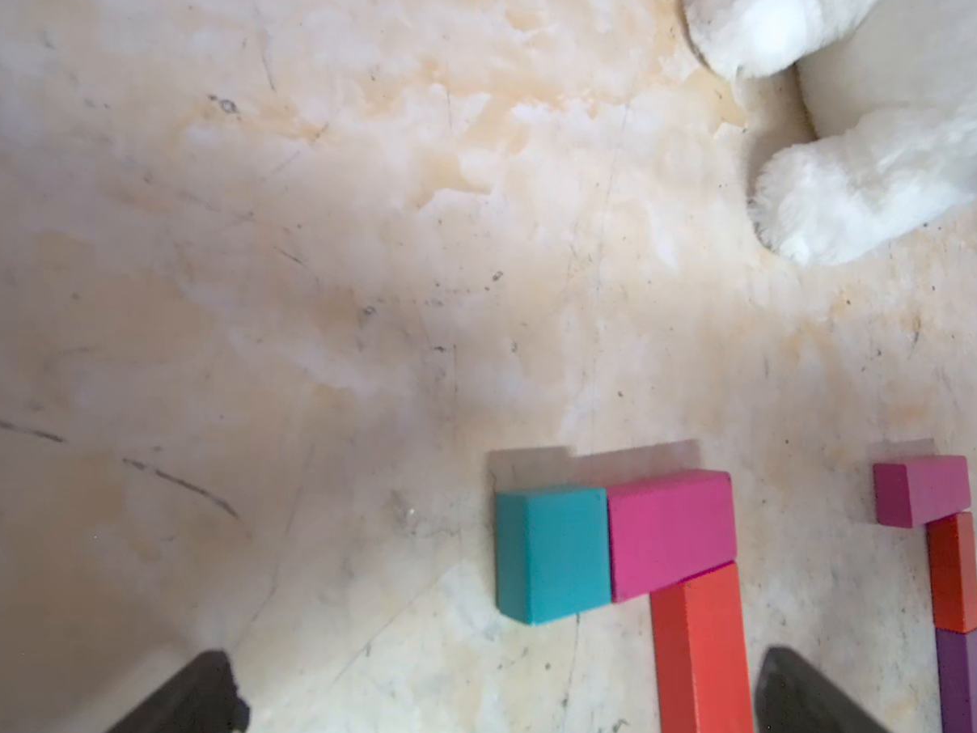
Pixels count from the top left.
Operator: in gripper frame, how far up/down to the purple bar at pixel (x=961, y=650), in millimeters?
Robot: Down 175 mm.
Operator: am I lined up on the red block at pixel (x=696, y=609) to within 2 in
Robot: No.
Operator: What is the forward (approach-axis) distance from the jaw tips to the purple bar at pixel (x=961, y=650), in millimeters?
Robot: 138 mm.
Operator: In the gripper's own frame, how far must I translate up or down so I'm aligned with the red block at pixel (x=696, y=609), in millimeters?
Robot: Down 52 mm.
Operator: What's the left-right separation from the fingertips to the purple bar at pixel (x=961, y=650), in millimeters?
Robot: Right 259 mm.
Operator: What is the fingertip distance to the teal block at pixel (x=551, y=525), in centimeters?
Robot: 5.0 cm.
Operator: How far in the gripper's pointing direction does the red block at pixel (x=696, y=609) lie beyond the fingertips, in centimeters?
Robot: 5.9 cm.
